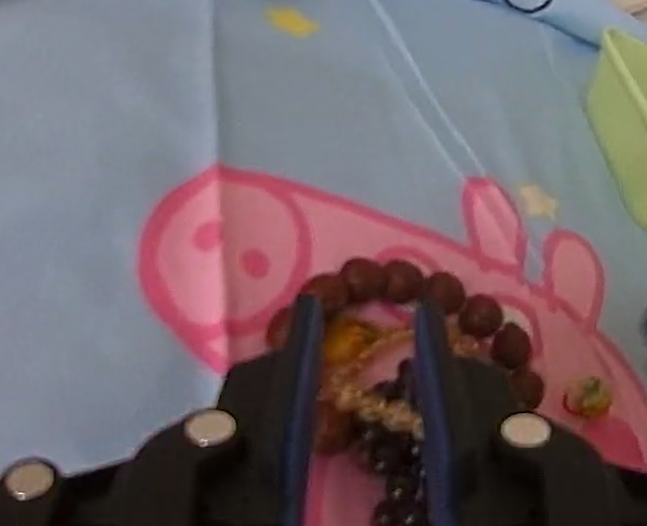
Input: distance camera the spot at pixel [387, 524]
Output: 16.5 centimetres.
Input: distance camera the spot at pixel [242, 492]
Output: 7.6 centimetres.
Input: distance camera the spot at pixel [579, 159]
Output: 33.7 centimetres.
Input: distance camera the spot at pixel [318, 328]
Output: 11.1 centimetres.
Input: distance camera the spot at pixel [207, 54]
Output: 25.2 centimetres.
Input: distance camera the spot at pixel [361, 165]
Output: 25.5 centimetres.
Input: Depth to the spot at pixel [80, 448], please.
Output: 14.8 centimetres.
